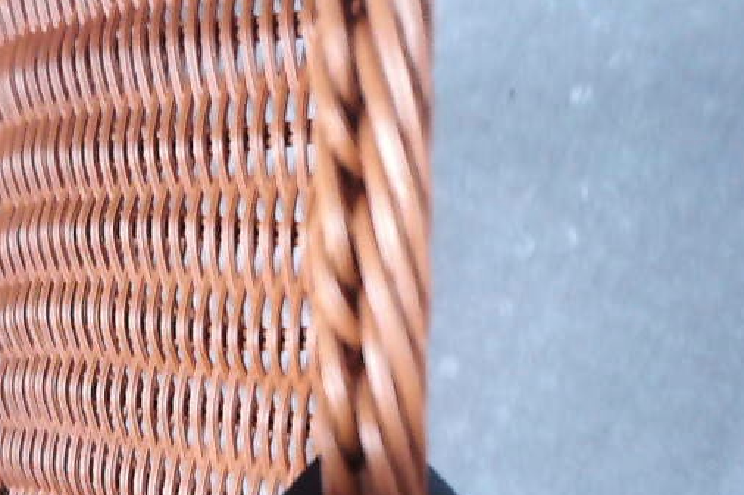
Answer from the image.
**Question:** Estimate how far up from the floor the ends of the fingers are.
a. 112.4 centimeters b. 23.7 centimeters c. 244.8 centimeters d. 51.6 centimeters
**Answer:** b

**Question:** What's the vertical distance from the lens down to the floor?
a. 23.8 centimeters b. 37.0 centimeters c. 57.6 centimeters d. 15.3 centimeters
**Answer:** b

